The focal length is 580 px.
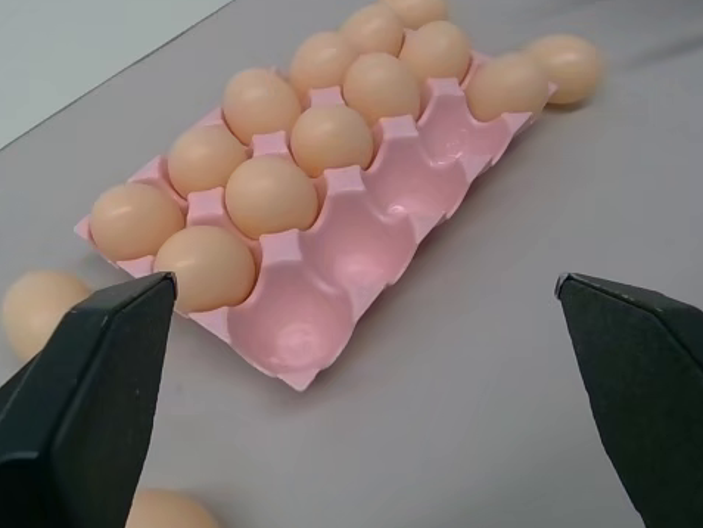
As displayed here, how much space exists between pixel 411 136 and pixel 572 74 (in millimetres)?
113

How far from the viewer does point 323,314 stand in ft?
0.782

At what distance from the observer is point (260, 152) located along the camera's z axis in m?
0.274

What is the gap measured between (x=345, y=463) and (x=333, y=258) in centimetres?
8.7

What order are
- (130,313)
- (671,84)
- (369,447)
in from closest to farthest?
(130,313) < (369,447) < (671,84)

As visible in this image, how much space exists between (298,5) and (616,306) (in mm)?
393

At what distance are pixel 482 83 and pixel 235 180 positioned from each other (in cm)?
14.0

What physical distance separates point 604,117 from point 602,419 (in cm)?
28.2

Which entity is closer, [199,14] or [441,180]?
[441,180]

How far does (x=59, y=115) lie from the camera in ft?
1.132

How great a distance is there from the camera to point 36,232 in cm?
28.5

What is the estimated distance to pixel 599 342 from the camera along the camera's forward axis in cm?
9.5

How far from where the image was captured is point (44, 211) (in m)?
0.294

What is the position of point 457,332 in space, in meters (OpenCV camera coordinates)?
(0.044, 0.029, 0.248)

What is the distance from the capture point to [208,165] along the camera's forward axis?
262 millimetres

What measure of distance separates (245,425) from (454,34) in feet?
0.769

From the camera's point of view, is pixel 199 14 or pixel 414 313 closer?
pixel 414 313

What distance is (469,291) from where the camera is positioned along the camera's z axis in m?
0.262

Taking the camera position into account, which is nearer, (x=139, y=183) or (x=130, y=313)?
(x=130, y=313)

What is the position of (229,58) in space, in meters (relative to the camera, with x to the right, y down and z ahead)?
(-0.081, -0.137, 0.380)

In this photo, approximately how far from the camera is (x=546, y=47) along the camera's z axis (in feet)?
1.088

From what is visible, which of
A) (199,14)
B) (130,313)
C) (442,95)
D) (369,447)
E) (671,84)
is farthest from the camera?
(199,14)

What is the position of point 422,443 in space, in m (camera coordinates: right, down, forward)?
(0.026, 0.066, 0.217)
